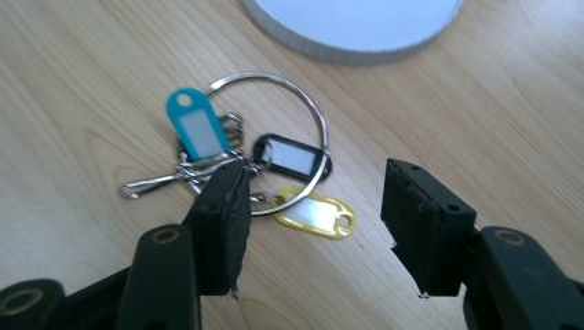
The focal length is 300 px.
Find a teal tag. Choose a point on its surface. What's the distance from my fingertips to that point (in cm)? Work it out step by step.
Where the fingertips would meet: pixel (315, 182), depth ≈ 11.2 cm
Teal tag: pixel (196, 127), depth ≈ 15.5 cm
Forward = object depth - fingertip depth = 15.5 - 11.2 = 4.3 cm
Right of the fingertips ≈ -5.8 cm
Down from the fingertips ≈ -2.6 cm
Distance = √(forward² + right² + down²) = √(4.3² + (-5.8)² + (-2.6)²) = 7.7 cm
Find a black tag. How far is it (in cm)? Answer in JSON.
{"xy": [294, 157], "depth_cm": 17.5}
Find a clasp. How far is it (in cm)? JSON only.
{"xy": [148, 186], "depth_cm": 16.6}
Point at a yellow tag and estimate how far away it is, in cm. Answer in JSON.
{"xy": [317, 215], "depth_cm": 16.8}
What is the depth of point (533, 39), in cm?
22.0
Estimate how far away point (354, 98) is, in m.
0.193
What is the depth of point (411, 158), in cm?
18.6
